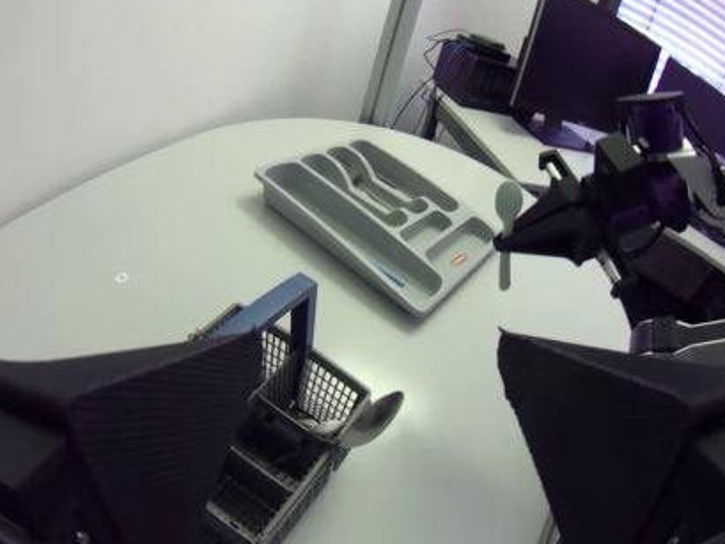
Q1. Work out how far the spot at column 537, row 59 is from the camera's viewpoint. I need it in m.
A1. Approximately 1.044 m

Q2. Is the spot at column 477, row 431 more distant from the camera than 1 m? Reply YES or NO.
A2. NO

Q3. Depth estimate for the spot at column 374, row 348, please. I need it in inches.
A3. Approximately 19.9 in

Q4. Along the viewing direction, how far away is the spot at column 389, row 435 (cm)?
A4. Approximately 42.2 cm

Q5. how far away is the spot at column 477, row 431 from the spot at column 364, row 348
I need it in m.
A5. Approximately 0.176 m

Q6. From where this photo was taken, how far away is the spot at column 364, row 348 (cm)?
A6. Approximately 50.2 cm

